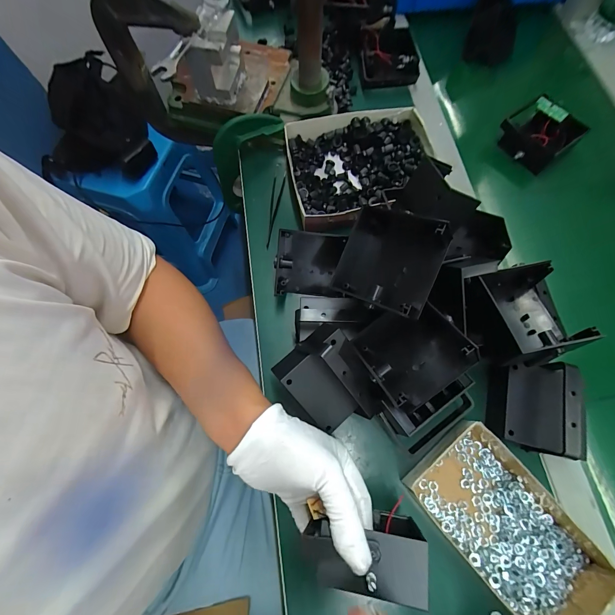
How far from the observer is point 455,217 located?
1.078 ft

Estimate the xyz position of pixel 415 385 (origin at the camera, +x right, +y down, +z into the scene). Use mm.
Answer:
(105, 76, 298)

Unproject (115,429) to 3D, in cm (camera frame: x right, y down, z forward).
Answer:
(-13.7, 8.7, 21.8)

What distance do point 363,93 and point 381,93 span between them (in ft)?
0.103

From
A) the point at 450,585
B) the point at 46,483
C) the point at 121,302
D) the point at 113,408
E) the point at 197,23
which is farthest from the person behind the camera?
the point at 197,23

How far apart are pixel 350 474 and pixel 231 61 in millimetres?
549

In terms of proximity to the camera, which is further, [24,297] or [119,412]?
[119,412]

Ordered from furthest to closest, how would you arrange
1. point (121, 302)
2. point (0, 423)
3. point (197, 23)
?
point (197, 23) > point (121, 302) > point (0, 423)

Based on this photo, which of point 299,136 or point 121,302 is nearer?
point 121,302

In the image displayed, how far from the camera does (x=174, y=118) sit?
494 mm

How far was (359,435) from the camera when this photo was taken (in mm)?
354

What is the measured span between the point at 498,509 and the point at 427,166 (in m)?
0.374

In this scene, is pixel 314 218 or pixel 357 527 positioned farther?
pixel 314 218

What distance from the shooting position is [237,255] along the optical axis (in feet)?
3.902

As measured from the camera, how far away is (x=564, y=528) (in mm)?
311

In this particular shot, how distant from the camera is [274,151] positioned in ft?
1.565

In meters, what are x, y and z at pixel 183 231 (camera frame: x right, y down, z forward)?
(-0.367, -0.225, 0.902)

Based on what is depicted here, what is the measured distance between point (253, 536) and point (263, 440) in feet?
1.020

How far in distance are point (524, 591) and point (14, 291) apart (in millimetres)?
481

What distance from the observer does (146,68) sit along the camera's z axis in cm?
44.3

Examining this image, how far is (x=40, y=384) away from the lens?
168 mm

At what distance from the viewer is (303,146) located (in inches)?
18.23

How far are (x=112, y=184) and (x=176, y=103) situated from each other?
423 mm
